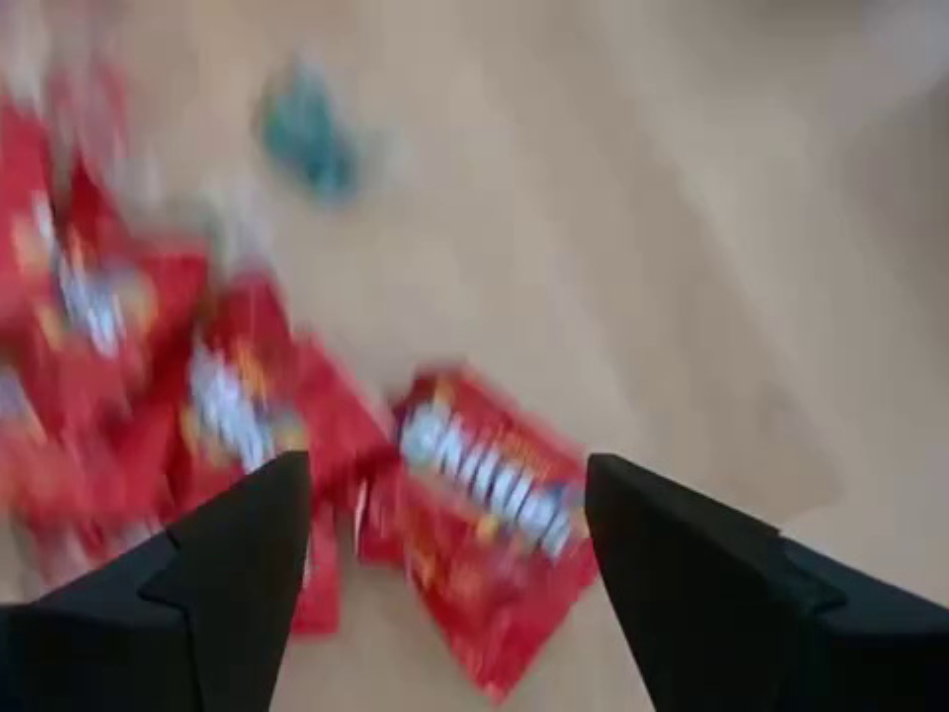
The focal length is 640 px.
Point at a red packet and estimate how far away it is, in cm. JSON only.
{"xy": [487, 523], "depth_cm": 17.7}
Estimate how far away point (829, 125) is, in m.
0.218
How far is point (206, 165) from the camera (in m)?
0.227
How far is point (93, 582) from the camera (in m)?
0.061
